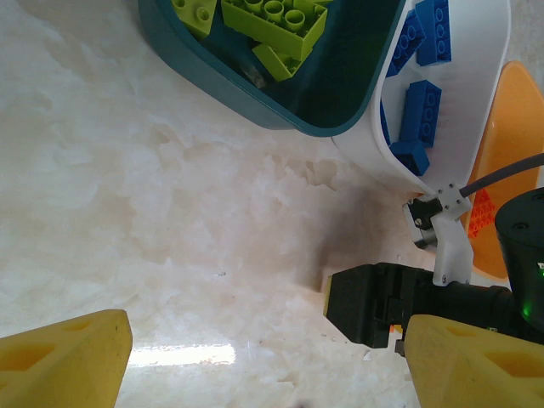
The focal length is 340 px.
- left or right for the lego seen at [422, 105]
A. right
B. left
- A
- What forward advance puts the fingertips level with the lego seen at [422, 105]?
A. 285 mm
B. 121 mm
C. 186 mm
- A
